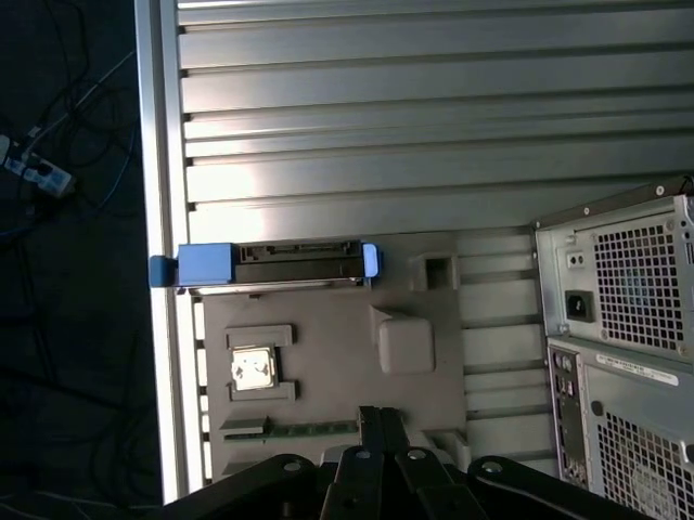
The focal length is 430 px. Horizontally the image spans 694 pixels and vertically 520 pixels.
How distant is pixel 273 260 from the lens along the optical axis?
21.9 cm

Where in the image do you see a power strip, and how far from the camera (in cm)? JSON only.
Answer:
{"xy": [33, 168], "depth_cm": 114.8}

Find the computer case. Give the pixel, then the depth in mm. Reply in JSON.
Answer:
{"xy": [624, 324], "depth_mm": 286}

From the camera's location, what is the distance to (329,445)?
0.36 meters

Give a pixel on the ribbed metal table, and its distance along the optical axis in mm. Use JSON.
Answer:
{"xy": [380, 130], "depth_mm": 378}

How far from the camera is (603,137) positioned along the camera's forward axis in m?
0.38

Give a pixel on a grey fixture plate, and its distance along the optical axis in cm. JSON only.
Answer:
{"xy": [325, 358], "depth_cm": 36.3}

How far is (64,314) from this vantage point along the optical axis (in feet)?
3.82

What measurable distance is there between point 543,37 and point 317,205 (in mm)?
255

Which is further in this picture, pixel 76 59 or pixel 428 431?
pixel 76 59

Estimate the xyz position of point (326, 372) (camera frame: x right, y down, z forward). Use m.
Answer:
(-0.017, 0.090, 0.362)

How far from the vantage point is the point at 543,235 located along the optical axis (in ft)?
1.21

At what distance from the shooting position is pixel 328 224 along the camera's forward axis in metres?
0.37

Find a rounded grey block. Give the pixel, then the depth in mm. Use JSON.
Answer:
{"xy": [407, 347], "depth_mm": 228}

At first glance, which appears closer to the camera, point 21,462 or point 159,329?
point 159,329

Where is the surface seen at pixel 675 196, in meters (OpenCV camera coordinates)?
(0.168, -0.035, 0.217)

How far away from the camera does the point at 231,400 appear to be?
349 millimetres

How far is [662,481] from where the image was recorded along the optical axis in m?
0.25

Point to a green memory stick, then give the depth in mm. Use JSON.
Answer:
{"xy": [309, 428], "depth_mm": 352}

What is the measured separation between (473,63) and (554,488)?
37.2 centimetres

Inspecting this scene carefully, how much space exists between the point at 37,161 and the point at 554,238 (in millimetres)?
1318

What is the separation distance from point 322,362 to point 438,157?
205mm
